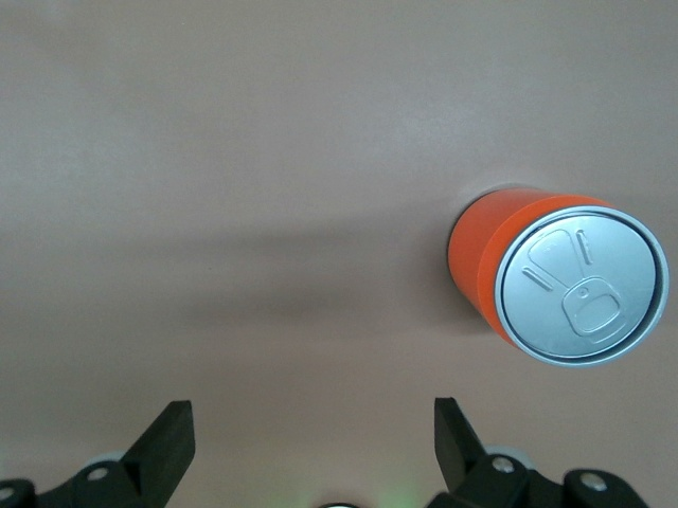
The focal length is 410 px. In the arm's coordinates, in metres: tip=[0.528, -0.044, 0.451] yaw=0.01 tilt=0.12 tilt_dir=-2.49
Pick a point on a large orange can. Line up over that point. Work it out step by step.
Large orange can: pixel (551, 275)
Spot straight below the gripper: (360, 239)
Error right in the picture ≈ 0.195 m
Error up in the picture ≈ -0.007 m
Picture right, in the arm's axes = (cos(yaw), sin(yaw)) = (cos(0.01), sin(0.01)) = (1.000, 0.010)
Picture up, in the arm's axes = (-sin(yaw), cos(yaw)) = (-0.010, 1.000)
Move = error right × picture right + error up × picture up = 0.195 × (1.000, 0.010) + (-0.007) × (-0.010, 1.000) = (0.195, -0.005) m
Target = tip + move = (0.528, -0.044) + (0.195, -0.005) = (0.723, -0.049) m
Length of the move = √(0.195² + (-0.005)²) = 0.195 m
Lined up to begin with (within 0.02 m)? 0.195 ≥ 0.02, so no
